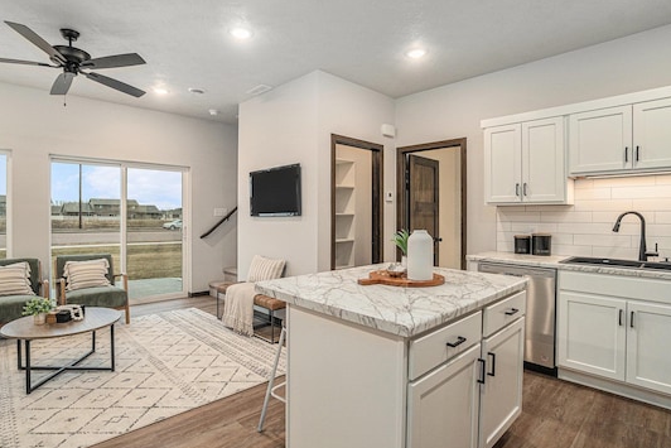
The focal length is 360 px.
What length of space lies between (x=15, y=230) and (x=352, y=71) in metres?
4.46

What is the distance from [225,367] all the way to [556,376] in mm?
2809

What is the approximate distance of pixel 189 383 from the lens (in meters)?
2.84

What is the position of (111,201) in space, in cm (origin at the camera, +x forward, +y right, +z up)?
(509, -328, 34)

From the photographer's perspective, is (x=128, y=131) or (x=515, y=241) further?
(x=128, y=131)

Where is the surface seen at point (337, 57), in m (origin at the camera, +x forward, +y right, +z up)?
(3.52, 0.01, 1.65)

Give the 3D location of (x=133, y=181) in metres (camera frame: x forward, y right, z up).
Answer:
(5.26, -3.06, 0.65)

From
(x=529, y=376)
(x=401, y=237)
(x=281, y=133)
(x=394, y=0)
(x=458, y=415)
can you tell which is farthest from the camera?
(x=281, y=133)

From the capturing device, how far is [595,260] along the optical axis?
3120mm

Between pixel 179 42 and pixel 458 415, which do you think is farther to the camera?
pixel 179 42

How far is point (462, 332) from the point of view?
1.56 m

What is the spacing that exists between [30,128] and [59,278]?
1913mm

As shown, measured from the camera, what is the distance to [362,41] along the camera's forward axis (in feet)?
10.5

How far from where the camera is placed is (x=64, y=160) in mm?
4658

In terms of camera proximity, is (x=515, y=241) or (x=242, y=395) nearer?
(x=242, y=395)

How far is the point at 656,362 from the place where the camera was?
2.53 metres

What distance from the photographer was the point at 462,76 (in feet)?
13.2

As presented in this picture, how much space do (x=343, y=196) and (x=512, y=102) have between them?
2.18 meters

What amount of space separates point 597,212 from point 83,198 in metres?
6.05

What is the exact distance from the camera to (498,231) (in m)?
3.86

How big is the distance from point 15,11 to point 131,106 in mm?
2514

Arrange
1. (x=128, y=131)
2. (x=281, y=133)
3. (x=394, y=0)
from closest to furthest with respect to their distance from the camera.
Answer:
(x=394, y=0) < (x=281, y=133) < (x=128, y=131)

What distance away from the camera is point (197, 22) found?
2833 millimetres
